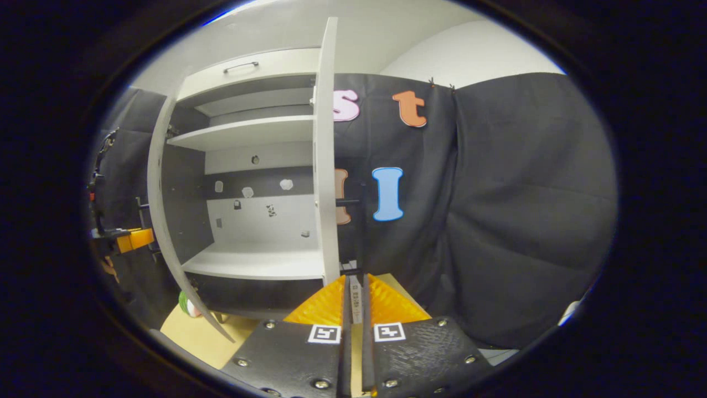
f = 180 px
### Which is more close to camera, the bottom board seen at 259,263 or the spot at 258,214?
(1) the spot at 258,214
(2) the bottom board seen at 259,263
(2)

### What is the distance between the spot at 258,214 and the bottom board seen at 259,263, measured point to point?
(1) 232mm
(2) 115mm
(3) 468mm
(1)

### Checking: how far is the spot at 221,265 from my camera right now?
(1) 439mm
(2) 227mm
(1)

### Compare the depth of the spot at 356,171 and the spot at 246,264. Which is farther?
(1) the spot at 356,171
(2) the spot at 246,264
(1)

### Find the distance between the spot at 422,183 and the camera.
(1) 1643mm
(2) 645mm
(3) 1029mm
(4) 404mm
(3)

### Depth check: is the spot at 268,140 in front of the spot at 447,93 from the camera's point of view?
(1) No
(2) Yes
(2)

